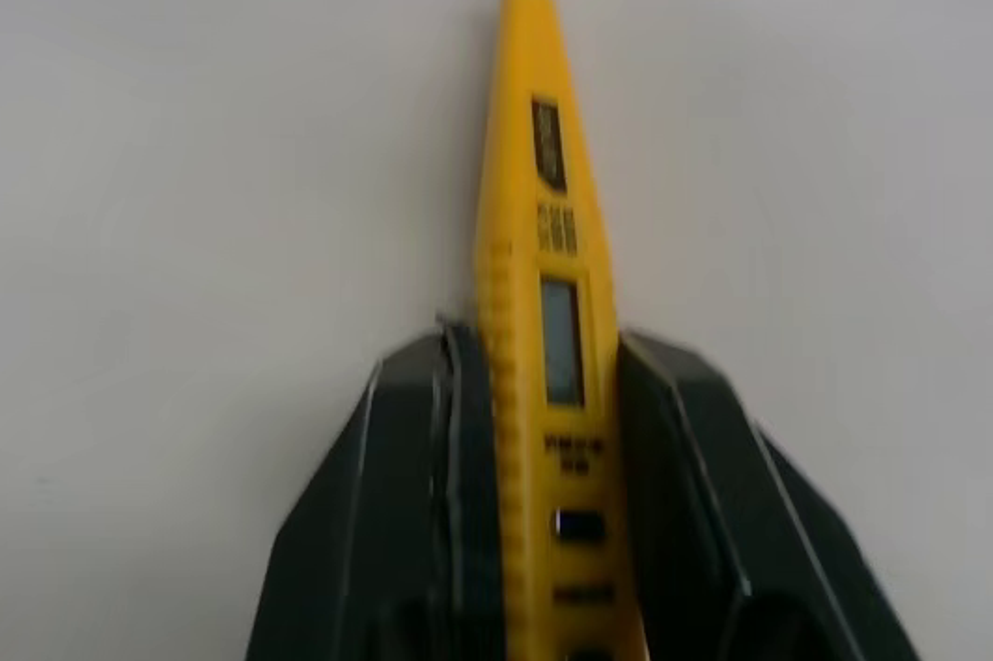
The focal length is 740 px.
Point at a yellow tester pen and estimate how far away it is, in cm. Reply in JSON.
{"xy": [545, 348], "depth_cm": 8.7}
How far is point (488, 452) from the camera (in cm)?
6.9
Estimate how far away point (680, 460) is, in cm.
6.7
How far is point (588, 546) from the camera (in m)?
0.079
